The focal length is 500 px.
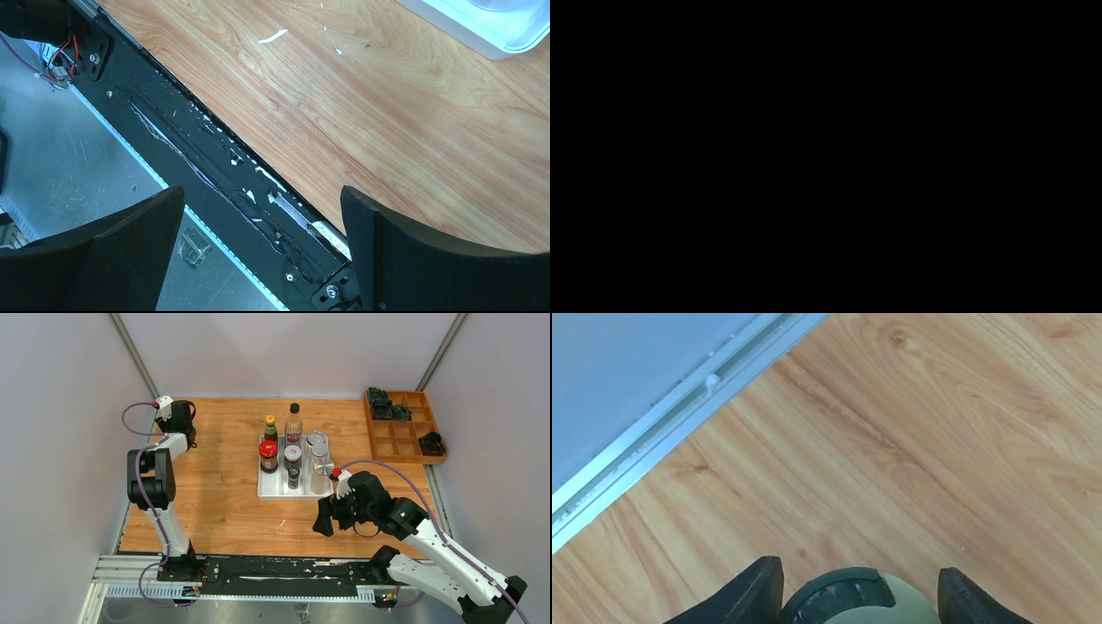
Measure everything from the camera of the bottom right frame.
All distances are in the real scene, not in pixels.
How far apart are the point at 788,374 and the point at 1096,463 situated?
0.163m

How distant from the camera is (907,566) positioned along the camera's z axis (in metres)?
0.233

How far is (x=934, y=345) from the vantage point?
0.885 feet

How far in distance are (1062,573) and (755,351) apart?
222 millimetres

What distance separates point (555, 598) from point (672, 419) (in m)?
0.123

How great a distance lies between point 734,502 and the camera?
251 millimetres

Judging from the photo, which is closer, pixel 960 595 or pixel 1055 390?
pixel 960 595

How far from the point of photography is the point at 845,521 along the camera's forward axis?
0.243 m

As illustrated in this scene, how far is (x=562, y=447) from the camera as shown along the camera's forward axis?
292 mm

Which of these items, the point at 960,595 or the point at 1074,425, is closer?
the point at 960,595

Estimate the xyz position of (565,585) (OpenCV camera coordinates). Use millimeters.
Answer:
(-125, 57, 245)

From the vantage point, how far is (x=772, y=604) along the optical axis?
13.4 cm

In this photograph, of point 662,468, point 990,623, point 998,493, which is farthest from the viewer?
point 662,468

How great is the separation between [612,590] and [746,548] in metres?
0.067

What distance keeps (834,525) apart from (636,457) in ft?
0.463

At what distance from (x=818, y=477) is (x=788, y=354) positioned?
0.071 m

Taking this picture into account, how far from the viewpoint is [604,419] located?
0.989ft

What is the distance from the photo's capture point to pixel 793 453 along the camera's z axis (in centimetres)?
25.7

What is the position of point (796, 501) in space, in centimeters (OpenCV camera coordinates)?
(-1.5, 1.6, 24.9)

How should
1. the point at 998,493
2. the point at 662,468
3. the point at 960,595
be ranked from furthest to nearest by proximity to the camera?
the point at 662,468 > the point at 998,493 > the point at 960,595

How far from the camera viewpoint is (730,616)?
0.326ft

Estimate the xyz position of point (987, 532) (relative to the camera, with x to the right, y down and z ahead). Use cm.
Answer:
(7.7, 3.1, 23.5)

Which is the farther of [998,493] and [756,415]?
[756,415]
